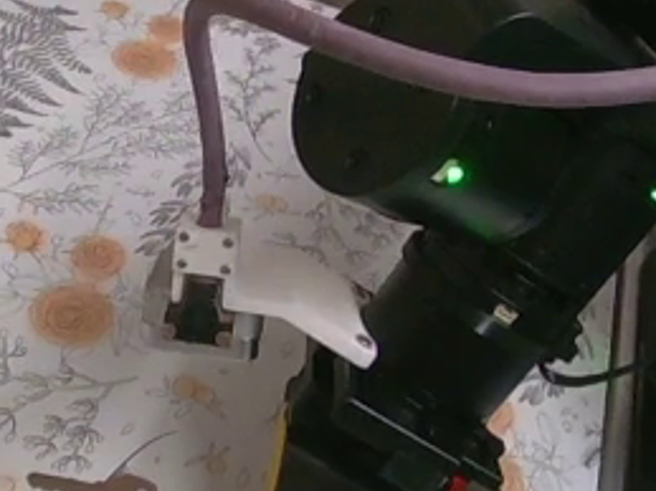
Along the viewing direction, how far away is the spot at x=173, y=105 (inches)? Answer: 23.2 inches
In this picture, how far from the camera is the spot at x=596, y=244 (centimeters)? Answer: 30.3 centimeters
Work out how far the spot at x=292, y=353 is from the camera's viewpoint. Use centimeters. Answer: 47.3 centimeters
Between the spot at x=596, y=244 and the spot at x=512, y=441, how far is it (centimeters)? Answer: 19.2 centimeters
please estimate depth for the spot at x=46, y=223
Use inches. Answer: 19.5 inches
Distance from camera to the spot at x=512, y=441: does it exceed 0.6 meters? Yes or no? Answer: No
